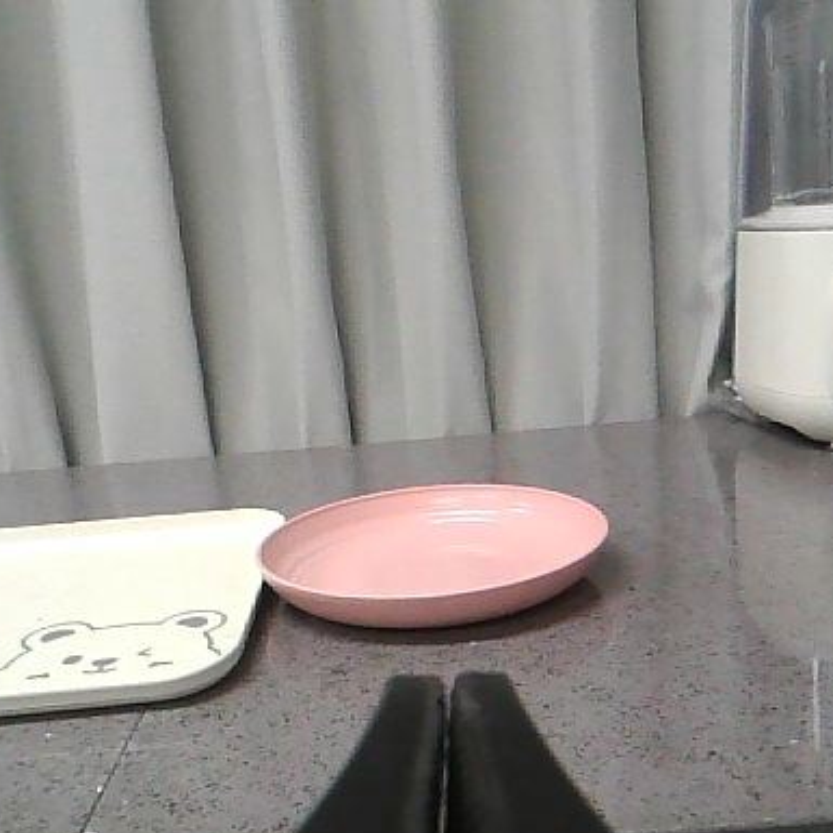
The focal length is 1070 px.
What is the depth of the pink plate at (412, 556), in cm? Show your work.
Real span ≈ 18.9 cm
Edge pixels: (260, 556), (593, 556)
Span in the image = 593 − 260 = 333 px
Distance from the camera = focal length × real span / span in the image = 1070 × 18.9 / 333 = 60.7 cm
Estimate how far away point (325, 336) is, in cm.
95.1
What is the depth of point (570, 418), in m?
0.99
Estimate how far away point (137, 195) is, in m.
0.91
